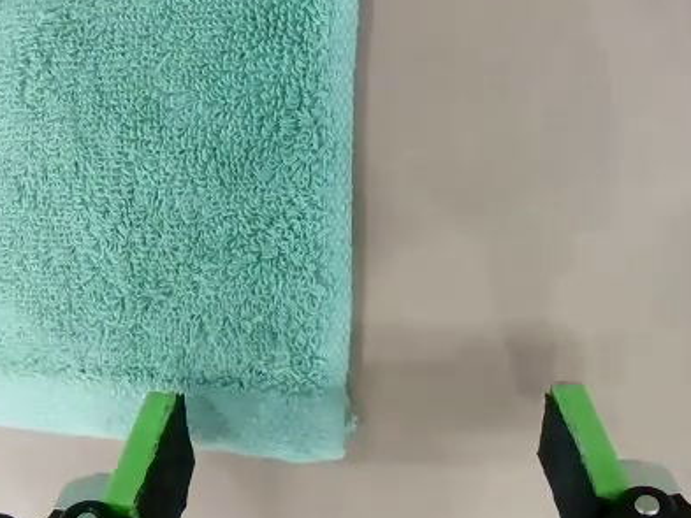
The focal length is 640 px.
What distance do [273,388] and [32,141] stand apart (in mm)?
83

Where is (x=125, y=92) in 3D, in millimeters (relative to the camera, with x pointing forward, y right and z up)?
(131, -49, 36)

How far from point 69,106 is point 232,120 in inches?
1.53

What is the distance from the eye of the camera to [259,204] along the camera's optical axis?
140 mm

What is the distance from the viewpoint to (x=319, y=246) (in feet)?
0.467

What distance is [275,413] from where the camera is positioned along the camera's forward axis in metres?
0.155

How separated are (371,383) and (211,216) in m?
0.055

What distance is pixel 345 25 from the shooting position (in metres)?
0.126

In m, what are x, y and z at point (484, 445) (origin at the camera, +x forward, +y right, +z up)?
(0.160, 0.036, -0.049)

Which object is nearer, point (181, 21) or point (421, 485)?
point (181, 21)

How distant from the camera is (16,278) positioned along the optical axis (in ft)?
0.482

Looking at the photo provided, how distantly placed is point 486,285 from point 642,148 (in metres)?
0.048

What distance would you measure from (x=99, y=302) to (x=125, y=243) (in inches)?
0.71

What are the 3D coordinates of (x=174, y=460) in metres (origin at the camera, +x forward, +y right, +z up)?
(0.129, -0.037, -0.043)

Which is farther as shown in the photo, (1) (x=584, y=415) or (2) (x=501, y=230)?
(2) (x=501, y=230)

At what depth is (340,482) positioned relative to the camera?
16.4cm

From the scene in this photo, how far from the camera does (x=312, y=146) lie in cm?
13.5

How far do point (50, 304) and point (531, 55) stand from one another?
129mm

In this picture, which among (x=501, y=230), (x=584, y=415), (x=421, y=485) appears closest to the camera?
(x=584, y=415)

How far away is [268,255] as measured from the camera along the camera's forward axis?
5.66 inches

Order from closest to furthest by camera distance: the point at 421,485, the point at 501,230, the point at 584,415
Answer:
1. the point at 584,415
2. the point at 501,230
3. the point at 421,485

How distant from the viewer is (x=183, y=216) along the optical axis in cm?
14.1
